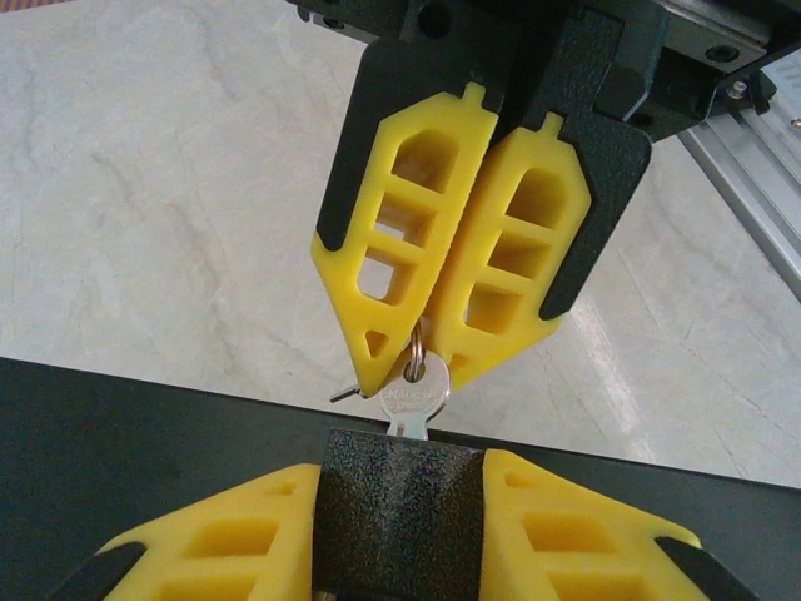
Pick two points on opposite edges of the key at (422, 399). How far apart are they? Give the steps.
True size: about 1.2 cm
Opposite edges: (389, 382), (441, 409)
Apparent size = sqrt((441 - 389)^2 + (409 - 382)^2) = 59 px
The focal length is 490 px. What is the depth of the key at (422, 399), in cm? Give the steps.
Depth = focal length * true size / apparent size = 490 * 1.2 / 59 = 10.0 cm
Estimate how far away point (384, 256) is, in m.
0.10
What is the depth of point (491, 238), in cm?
9.4
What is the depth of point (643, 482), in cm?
10.3
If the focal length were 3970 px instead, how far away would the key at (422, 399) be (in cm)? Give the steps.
Depth = focal length * true size / apparent size = 3970 * 1.2 / 59 = 80.7 cm
